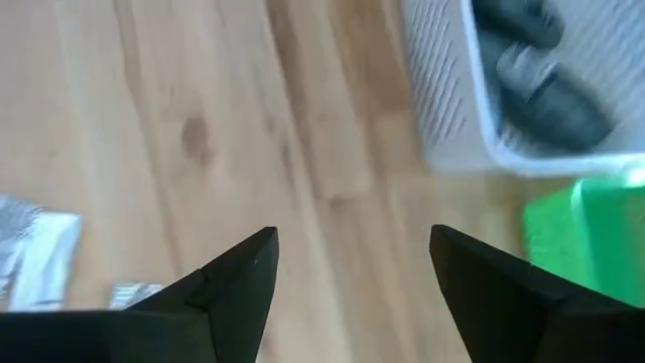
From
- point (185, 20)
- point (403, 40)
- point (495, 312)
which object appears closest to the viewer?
point (495, 312)

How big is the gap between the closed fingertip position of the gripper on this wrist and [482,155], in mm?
96

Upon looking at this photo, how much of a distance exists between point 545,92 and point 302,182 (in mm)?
175

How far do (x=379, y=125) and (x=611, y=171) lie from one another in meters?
0.135

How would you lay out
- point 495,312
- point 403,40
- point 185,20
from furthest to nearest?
point 403,40 > point 185,20 > point 495,312

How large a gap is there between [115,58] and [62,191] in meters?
0.090

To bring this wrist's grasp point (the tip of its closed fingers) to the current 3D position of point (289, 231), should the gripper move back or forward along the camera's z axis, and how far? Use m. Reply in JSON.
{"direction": "forward", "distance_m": 0.108}

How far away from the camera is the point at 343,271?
8.67 inches

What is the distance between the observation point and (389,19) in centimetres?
25.1

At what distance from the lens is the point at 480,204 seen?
0.802ft

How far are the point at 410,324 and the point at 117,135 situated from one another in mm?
230

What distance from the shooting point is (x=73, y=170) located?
198mm

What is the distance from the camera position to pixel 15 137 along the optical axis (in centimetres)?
19.4

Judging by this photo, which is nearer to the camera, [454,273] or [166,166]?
[454,273]

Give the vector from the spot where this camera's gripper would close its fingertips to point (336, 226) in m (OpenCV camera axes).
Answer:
(-0.006, 0.012, 0.114)

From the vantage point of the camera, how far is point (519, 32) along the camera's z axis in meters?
0.237

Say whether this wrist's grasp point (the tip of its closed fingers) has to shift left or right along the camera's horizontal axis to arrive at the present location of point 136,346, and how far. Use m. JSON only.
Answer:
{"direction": "left", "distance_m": 0.033}

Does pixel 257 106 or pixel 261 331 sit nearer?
pixel 261 331

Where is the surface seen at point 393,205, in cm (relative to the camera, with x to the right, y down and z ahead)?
(4.6, 1.7, 23.3)

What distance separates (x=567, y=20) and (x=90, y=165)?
0.359 meters

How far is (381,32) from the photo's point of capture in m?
0.248

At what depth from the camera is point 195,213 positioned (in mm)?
208

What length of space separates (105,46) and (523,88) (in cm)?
28.1

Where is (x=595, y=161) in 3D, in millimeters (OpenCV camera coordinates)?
(134, -10, 163)

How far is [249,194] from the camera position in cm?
21.5

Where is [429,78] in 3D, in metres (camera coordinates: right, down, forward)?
(0.065, -0.067, 0.211)
